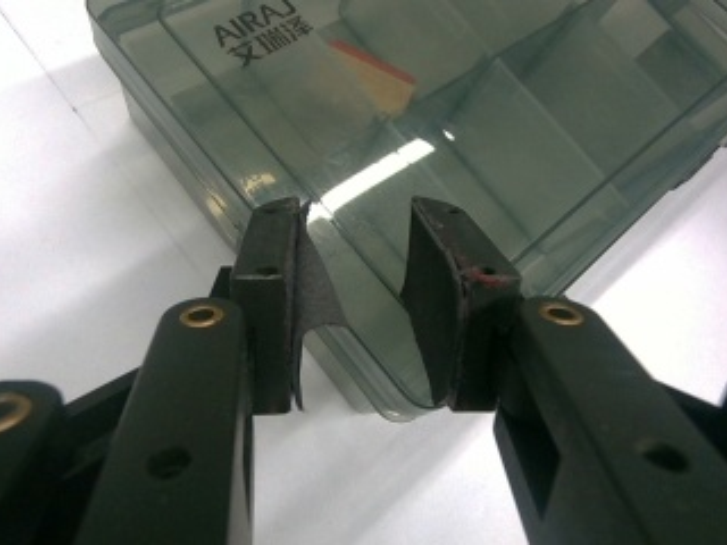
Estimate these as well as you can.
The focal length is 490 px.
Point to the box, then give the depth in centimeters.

(482, 126), 17.7 cm

